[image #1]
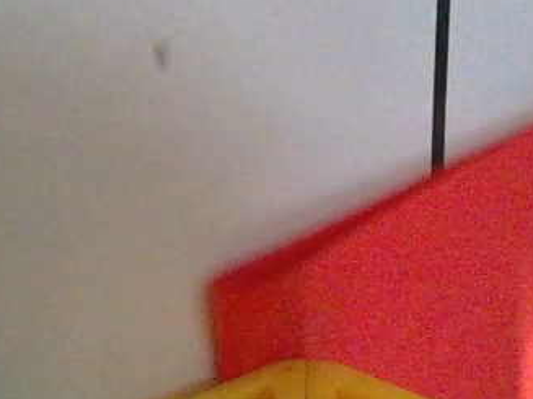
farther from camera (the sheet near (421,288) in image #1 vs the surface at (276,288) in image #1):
sheet near (421,288) in image #1
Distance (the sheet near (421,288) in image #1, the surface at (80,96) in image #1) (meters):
0.070
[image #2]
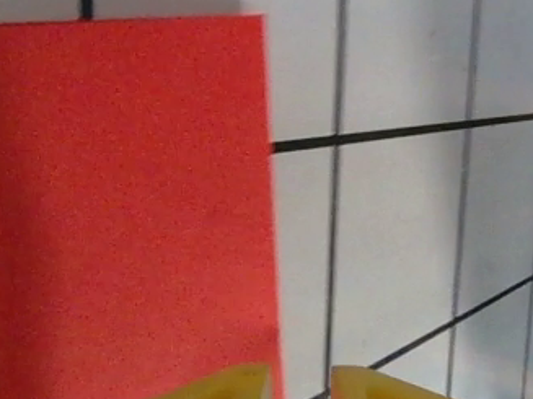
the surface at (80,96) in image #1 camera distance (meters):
0.068
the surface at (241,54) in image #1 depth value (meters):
0.081
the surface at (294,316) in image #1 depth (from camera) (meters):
0.093
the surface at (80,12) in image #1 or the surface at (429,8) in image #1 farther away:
surface at (429,8) in image #1
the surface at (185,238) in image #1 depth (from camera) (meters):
0.080
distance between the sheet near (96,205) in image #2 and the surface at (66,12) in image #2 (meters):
0.047
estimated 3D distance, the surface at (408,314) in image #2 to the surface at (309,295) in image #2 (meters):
0.075
